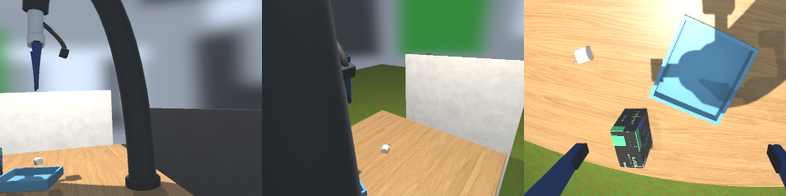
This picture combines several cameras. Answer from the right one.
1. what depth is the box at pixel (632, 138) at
34 cm
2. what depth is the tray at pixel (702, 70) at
35 cm
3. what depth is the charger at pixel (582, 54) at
37 cm
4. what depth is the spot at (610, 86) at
40 cm
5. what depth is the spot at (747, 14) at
30 cm
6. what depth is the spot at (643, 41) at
36 cm
